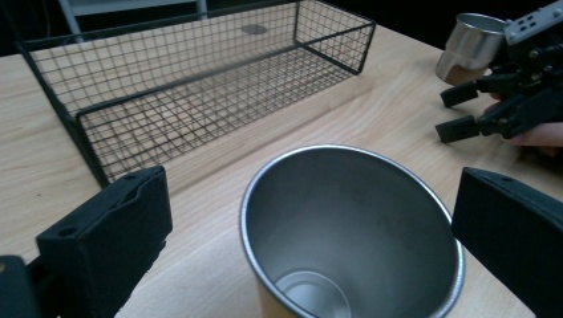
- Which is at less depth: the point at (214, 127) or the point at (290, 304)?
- the point at (290, 304)
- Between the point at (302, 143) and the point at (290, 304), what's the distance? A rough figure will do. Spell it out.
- twenty-three centimetres
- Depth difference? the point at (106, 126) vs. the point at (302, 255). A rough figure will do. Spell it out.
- eleven centimetres
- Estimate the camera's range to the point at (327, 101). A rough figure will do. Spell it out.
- thirty-eight centimetres
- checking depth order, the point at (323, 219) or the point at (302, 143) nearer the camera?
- the point at (323, 219)
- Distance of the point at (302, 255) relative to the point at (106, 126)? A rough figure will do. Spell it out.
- twenty-five centimetres
